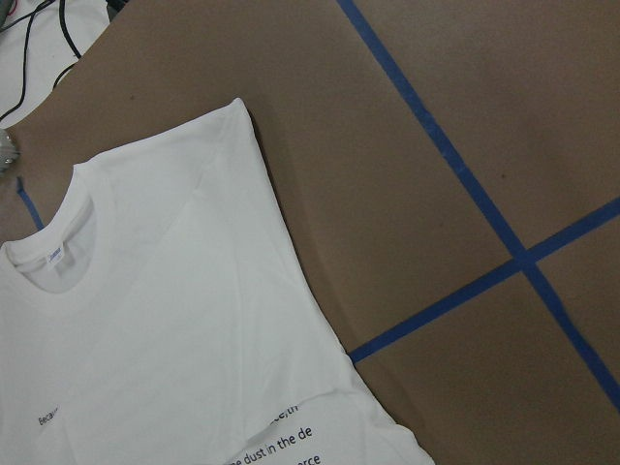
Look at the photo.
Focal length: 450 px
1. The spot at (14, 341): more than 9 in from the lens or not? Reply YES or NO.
YES.
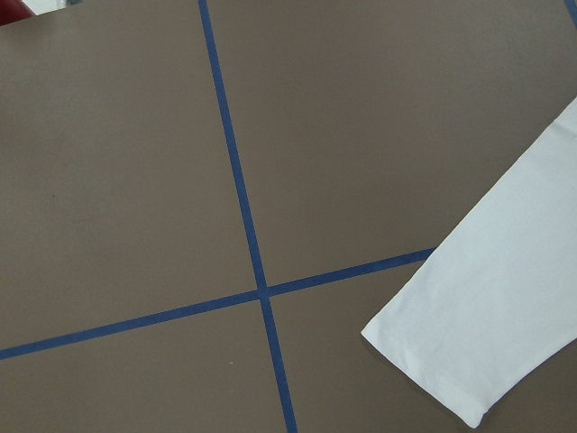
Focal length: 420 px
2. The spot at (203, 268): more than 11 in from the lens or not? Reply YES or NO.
YES.
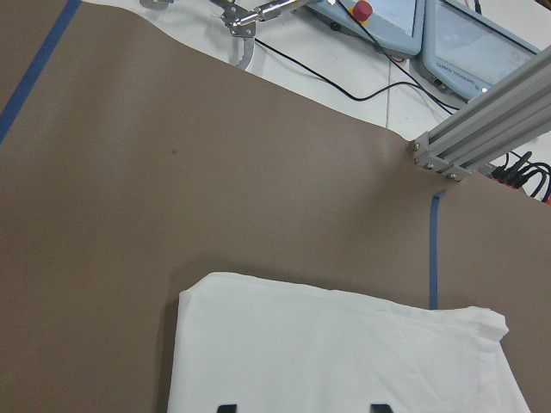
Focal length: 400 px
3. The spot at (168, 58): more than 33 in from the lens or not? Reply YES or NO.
NO.
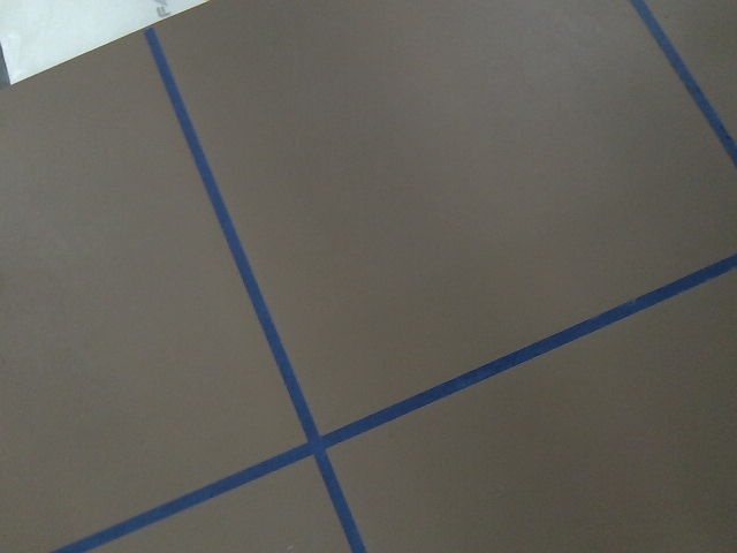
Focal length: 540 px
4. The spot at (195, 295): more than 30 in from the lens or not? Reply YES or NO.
NO.
